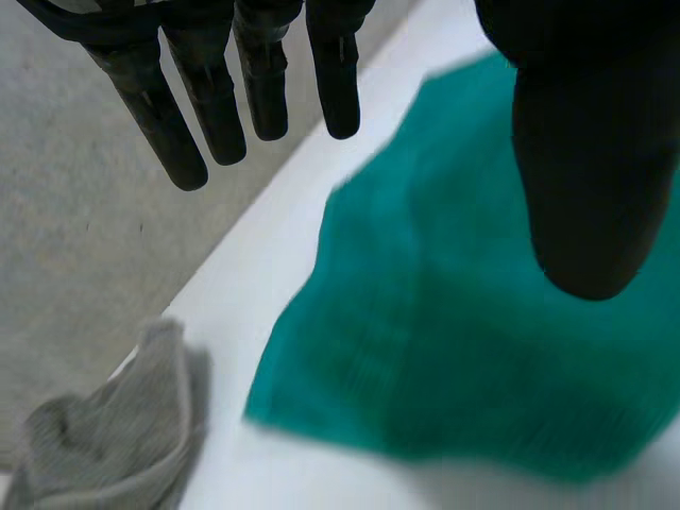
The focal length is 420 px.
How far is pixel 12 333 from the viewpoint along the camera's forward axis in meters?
0.531

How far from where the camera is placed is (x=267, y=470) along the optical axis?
24.5 cm

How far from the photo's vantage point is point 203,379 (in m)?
0.374

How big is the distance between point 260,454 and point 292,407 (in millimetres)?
34

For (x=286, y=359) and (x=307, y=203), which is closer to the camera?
(x=286, y=359)

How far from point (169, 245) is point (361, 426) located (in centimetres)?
48.2

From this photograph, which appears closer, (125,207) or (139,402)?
(139,402)

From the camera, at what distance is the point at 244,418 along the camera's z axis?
0.293m

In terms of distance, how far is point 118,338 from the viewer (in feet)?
1.947

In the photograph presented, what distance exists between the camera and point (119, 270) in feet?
1.906

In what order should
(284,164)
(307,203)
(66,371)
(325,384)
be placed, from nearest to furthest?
1. (325,384)
2. (307,203)
3. (66,371)
4. (284,164)

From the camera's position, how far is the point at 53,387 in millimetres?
562

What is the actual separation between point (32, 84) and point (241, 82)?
26.1 cm

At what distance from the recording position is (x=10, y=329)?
529 millimetres

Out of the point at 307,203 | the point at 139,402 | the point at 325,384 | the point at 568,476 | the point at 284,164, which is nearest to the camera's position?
the point at 568,476

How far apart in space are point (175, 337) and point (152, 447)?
0.087m

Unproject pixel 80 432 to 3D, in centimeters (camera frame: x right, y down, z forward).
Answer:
(-19.3, 12.9, 30.5)

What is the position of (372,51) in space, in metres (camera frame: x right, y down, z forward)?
(0.055, -0.361, 0.723)

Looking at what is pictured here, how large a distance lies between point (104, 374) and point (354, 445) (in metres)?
0.516

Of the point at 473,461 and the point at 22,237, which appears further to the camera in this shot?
the point at 22,237

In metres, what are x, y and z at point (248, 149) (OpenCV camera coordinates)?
(-0.144, -0.169, 0.645)

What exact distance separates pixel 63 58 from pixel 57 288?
292 mm

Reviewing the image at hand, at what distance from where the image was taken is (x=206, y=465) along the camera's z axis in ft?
0.944
